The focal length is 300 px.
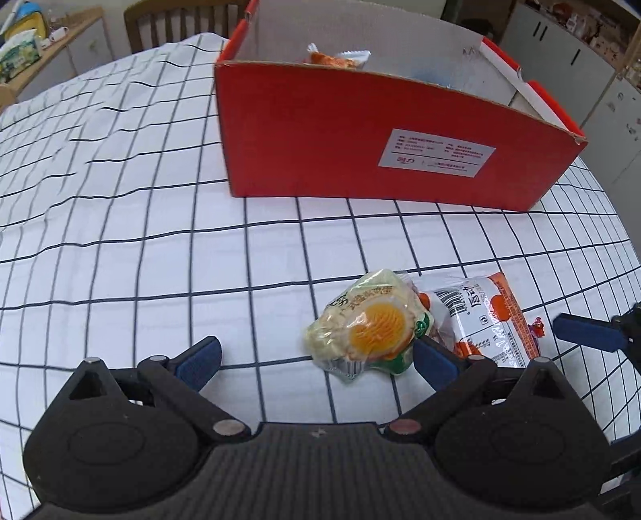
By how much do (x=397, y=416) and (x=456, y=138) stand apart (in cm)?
17.3

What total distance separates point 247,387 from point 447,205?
0.675 feet

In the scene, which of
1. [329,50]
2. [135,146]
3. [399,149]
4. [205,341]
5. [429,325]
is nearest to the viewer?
[205,341]

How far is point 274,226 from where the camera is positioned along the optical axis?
0.672 ft

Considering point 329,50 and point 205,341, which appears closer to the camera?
point 205,341

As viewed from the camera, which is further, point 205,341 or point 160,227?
point 160,227

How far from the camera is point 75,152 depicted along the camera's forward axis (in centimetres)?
22.1

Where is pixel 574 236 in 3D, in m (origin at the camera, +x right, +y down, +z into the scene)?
(0.287, -0.029, 0.250)

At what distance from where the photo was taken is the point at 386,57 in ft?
0.97

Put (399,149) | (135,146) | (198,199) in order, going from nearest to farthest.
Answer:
(399,149) → (198,199) → (135,146)

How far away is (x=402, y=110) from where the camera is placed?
0.485 feet

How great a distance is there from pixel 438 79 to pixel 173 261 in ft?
1.21

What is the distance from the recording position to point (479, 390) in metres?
0.07

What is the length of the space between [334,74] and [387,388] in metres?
0.17

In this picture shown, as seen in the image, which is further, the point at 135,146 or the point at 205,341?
the point at 135,146

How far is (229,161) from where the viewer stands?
18.0 centimetres

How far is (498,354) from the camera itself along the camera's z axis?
14.7 cm

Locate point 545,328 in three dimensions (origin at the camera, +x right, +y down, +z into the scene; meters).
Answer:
(0.183, 0.054, 0.190)

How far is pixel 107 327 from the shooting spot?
6.04 inches

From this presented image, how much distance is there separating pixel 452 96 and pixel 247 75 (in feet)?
0.36

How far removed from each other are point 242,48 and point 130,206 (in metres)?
0.14

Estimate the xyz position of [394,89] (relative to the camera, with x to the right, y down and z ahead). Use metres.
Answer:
(0.038, -0.089, 0.135)

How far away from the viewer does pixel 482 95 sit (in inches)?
11.40
